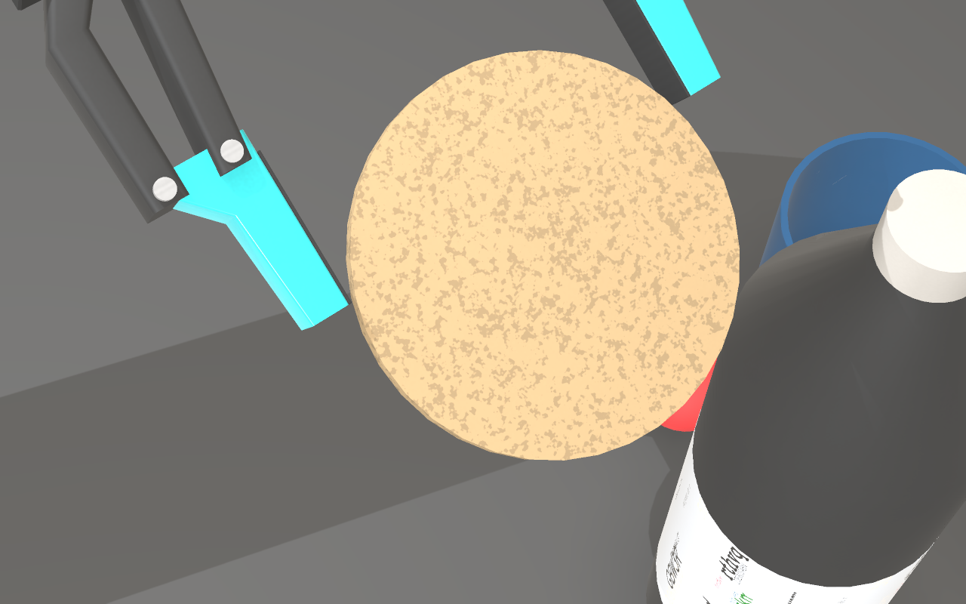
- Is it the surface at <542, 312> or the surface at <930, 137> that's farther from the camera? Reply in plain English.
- Measured from the camera, the farther of the surface at <542, 312> and the surface at <930, 137> is the surface at <930, 137>.
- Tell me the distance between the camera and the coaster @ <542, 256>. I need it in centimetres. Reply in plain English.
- The coaster @ <542, 256> appears at a camera distance of 34.0 cm.
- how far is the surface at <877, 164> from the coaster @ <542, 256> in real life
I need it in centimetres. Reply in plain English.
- A string stretched from the coaster @ <542, 256> to the surface at <877, 164> would measure 38.7 cm.
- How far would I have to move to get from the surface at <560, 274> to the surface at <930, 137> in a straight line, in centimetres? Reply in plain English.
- As the crow flies, the surface at <560, 274> to the surface at <930, 137> is 49.9 cm.
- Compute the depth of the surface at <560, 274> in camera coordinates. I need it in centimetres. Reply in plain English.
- The distance between the lens and the surface at <560, 274> is 34.0 cm.
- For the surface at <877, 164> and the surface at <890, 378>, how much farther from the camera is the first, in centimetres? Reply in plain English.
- The range offset of the surface at <877, 164> beyond the surface at <890, 378> is 26.0 cm.
